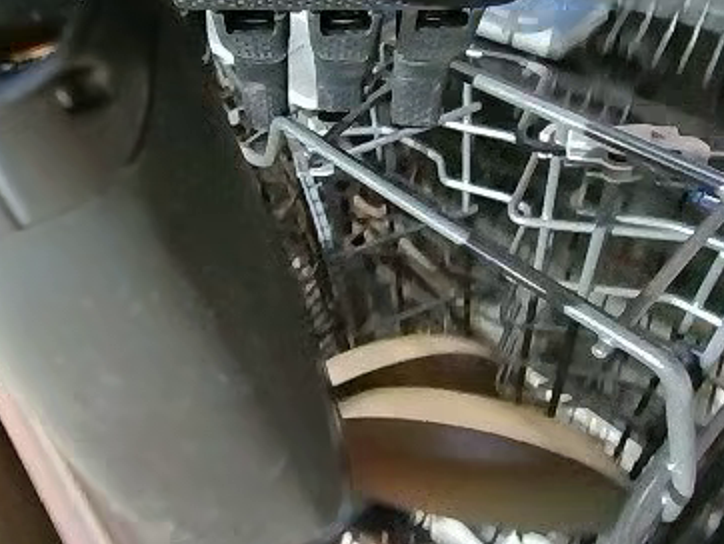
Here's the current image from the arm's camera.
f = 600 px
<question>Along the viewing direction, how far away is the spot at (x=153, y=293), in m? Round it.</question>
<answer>I'd say 0.06 meters.</answer>
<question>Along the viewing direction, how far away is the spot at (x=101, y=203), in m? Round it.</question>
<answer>I'd say 0.05 meters.</answer>
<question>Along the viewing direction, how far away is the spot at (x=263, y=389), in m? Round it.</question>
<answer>I'd say 0.07 meters.</answer>
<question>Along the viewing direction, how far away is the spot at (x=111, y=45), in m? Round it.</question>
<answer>I'd say 0.05 meters.</answer>
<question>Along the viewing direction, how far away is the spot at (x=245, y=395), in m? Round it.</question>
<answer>I'd say 0.07 meters.</answer>
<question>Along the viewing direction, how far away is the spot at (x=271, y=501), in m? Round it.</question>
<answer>I'd say 0.09 meters.</answer>
